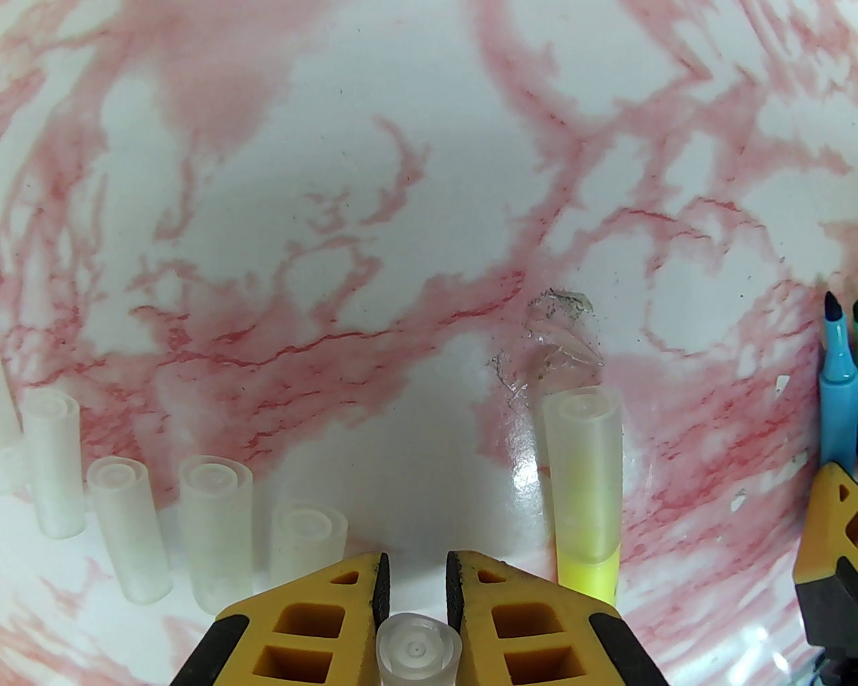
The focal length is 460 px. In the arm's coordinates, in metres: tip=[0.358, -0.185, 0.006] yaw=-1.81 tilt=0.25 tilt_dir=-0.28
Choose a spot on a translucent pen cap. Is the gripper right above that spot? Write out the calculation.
Translucent pen cap: at (120, 492)
Going straight down, the gripper lands at: (391, 555)
Offset right in the picture ≈ -0.064 m
Offset up in the picture ≈ 0.011 m
Picture right, in the arm's axes = (cos(yaw), sin(yaw)) = (cos(-1.81), sin(-1.81)) = (-0.237, -0.972)
Picture up, in the arm's axes = (-sin(yaw), cos(yaw)) = (0.972, -0.237)
Move = offset right · picture right + offset up · picture up = -0.064 · (-0.237, -0.972) + 0.011 · (0.972, -0.237) = (0.026, 0.060) m
Target = tip + move = (0.358, -0.185) + (0.026, 0.060) = (0.384, -0.125) m
Length of the move = √(0.026² + 0.060²) = 0.065 m
Lined up (within 0.02 m)? 0.065 ≥ 0.02, so no
